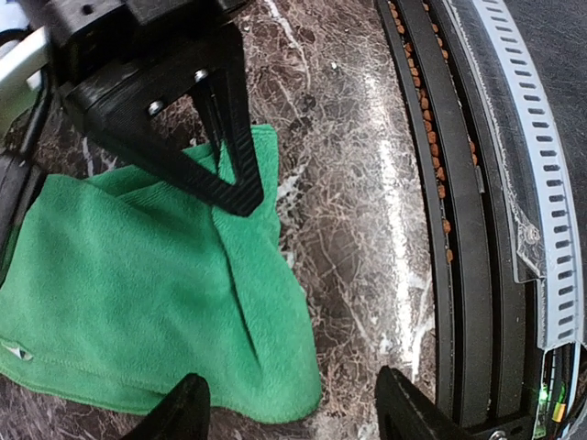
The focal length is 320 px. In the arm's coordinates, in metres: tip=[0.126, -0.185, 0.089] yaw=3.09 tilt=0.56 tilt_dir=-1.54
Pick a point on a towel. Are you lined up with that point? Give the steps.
Towel: at (138, 288)
Spot straight below the gripper: (297, 355)
Gap right in the image ≈ -0.088 m
Gap up in the image ≈ 0.028 m
Image right, in the arm's axes = (cos(yaw), sin(yaw)) = (cos(3.09), sin(3.09)) = (-0.999, 0.052)
Image up, in the arm's axes = (-sin(yaw), cos(yaw)) = (-0.052, -0.999)
Move = gap right × image right + gap up × image up = -0.088 × (-0.999, 0.052) + 0.028 × (-0.052, -0.999) = (0.086, -0.033) m
New position = tip + move = (0.126, -0.185) + (0.086, -0.033) = (0.212, -0.218) m
Length of the move = √(0.086² + (-0.033)²) = 0.092 m
Lined up (within 0.02 m)? 0.092 ≥ 0.02, so no
